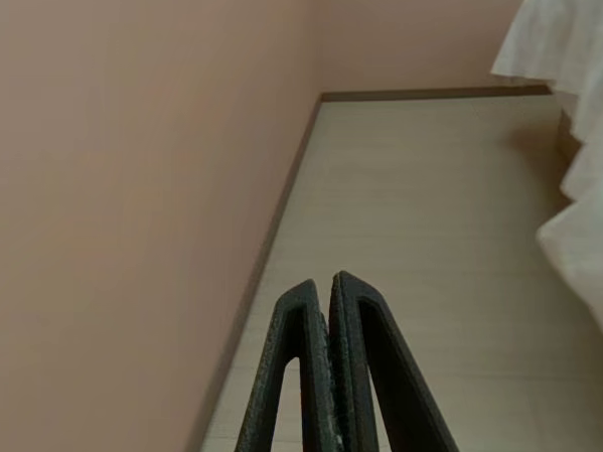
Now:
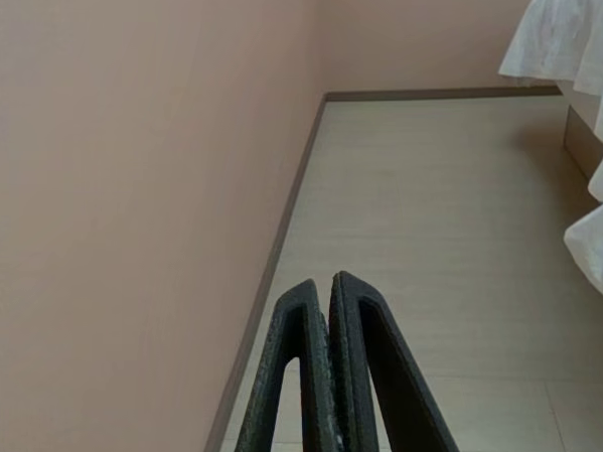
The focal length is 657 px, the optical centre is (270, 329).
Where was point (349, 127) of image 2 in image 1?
[345, 127]
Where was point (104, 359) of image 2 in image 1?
[73, 357]
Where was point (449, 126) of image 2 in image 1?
[442, 126]
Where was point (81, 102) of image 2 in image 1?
[46, 103]
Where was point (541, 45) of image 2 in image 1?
[530, 44]
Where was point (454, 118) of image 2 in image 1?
[448, 118]
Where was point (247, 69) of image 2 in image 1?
[231, 70]
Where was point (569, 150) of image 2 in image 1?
[561, 150]
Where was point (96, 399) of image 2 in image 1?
[64, 396]
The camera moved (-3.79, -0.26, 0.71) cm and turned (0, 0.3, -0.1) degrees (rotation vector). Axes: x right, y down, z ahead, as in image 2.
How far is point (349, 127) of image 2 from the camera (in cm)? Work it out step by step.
Match in image 1: (345, 127)
Lens distortion: small
Corrected for the turn = (345, 127) rotated by (0, -0.3, 0.1) degrees = (342, 127)
Disparity in x = 342 - 349 = -7 px, too small to triangulate
Estimated depth ≈ 254.3 cm
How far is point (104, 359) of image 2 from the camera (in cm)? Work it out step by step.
Match in image 1: (73, 357)
Lens distortion: small
Corrected for the turn = (73, 357) rotated by (0, -0.3, 0.1) degrees = (69, 357)
Disparity in x = 69 - 104 = -35 px
Pixels from centre = 69 - 270 = -201 px
Depth = (focal length × move right - pixels from centre × move ahead) / disparity = (657 × (-3.79) - (-201) × 0.71) / (-35) = (-2490.03 - (-142.71)) / (-35) = -2347.32 / (-35) = 67.1 cm
